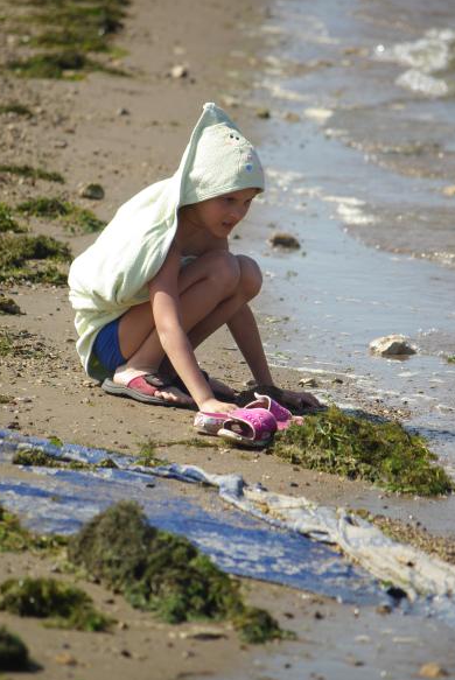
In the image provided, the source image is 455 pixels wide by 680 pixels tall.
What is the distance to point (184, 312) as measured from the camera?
9379 mm

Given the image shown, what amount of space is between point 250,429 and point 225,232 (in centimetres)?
101

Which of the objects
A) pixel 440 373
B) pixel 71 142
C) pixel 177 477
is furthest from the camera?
pixel 71 142

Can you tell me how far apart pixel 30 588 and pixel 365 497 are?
2234 millimetres

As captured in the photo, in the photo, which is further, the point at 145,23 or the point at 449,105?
the point at 145,23

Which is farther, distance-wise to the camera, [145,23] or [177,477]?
[145,23]

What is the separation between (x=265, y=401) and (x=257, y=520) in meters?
1.64

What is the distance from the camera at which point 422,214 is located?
1646cm

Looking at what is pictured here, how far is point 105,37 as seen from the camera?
1088 inches

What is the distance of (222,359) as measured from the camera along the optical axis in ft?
35.6

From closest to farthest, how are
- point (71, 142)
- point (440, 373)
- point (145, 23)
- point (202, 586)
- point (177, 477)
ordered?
point (202, 586) < point (177, 477) < point (440, 373) < point (71, 142) < point (145, 23)

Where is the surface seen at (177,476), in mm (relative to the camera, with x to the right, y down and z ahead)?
(-166, 457, 7898)

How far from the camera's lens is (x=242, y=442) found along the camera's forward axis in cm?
861

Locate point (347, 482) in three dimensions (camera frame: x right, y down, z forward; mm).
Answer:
(420, 500, 8296)

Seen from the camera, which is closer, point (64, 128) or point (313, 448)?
point (313, 448)

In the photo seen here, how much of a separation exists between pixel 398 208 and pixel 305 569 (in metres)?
10.0

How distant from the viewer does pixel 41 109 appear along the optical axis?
65.5 ft

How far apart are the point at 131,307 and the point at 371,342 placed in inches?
90.9

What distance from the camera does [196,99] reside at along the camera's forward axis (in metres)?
22.4

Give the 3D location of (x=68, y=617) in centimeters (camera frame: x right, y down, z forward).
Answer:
(-41, 71, 603)

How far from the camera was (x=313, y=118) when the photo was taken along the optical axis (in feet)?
72.3

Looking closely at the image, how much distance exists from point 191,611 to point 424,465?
2379mm

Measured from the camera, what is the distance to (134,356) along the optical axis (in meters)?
9.61
